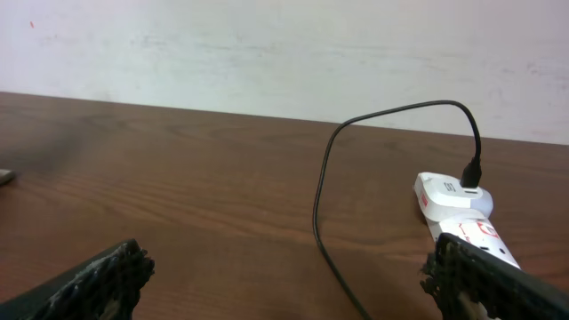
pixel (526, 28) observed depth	48 cm.
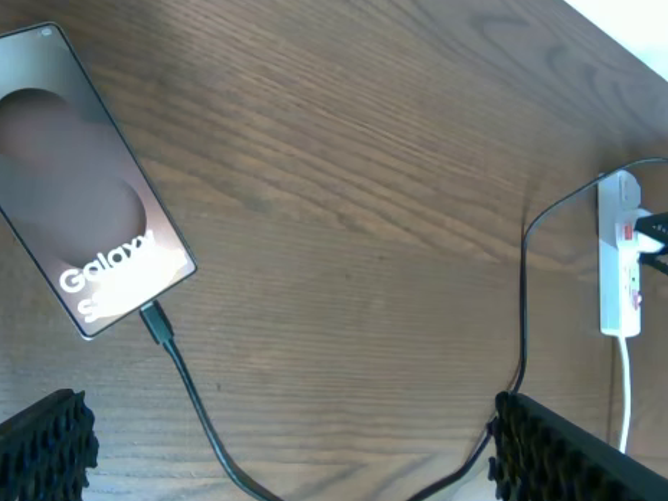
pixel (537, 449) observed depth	8 cm.
